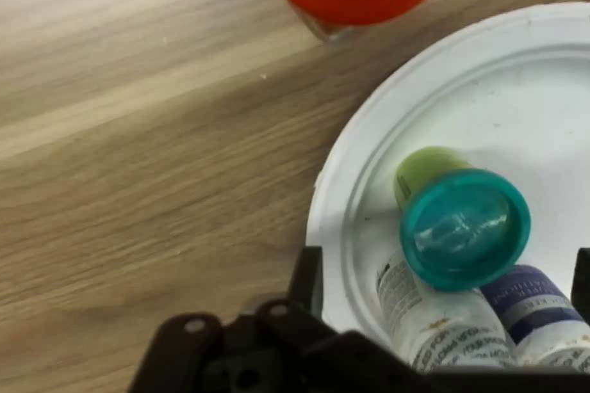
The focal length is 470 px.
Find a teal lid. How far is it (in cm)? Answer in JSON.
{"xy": [466, 217], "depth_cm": 17.9}
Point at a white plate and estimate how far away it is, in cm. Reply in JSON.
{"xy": [585, 102], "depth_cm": 22.0}
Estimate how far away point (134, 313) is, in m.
0.243
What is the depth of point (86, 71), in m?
0.195
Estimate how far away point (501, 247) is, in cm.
18.4
